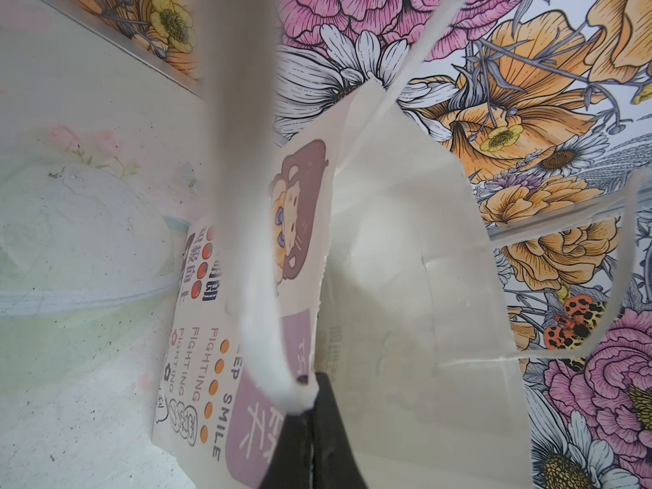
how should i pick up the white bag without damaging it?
lift it gently by its handles and don't tug hard, since it looks thin.
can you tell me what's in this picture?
a white bag with cartoon stickers and a white handle is held close to the camera by a dark gripper, with a colorful flower-patterned surface behind it.
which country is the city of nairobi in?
kenya
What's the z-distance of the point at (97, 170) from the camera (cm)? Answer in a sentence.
I'd estimate 27.7 cm.
